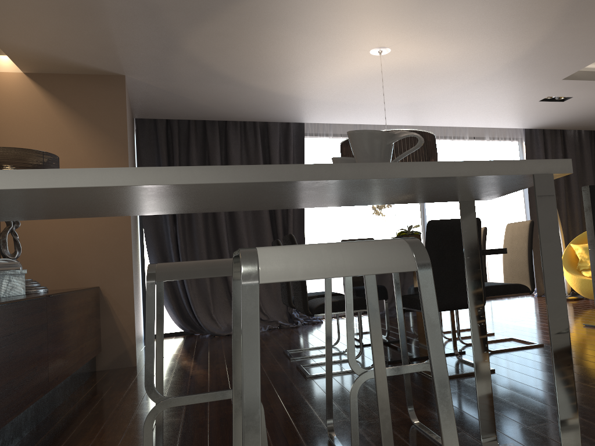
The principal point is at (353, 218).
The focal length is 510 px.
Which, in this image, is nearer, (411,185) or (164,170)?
(164,170)

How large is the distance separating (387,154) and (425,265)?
55cm

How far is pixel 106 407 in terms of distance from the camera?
2.99 meters

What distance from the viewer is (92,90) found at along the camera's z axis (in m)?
4.38

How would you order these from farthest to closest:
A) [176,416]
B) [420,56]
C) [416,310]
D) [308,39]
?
[420,56]
[308,39]
[416,310]
[176,416]

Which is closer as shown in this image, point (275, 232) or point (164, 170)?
point (164, 170)

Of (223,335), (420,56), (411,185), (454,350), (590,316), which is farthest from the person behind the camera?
(223,335)

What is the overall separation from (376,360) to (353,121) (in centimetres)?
547

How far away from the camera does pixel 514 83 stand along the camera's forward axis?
5463 mm

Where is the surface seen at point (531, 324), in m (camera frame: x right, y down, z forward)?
(1.73, 1.04, 4.97)

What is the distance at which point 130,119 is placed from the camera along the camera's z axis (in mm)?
5038

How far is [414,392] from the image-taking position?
2.83 m

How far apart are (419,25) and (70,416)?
3.49 metres

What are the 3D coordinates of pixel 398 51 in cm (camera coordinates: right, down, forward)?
(38, -143, 438)

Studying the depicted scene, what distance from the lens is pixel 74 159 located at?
4.29 metres

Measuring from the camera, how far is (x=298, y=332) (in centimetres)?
560

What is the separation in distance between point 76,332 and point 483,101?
4807mm

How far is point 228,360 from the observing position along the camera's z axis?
13.9 feet

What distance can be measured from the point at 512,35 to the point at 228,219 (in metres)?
3.83

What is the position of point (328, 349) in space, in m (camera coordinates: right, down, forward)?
(-0.11, 0.58, 2.26)

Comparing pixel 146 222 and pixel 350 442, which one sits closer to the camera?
pixel 350 442

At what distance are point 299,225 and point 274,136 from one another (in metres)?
1.18

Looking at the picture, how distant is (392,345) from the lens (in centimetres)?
435
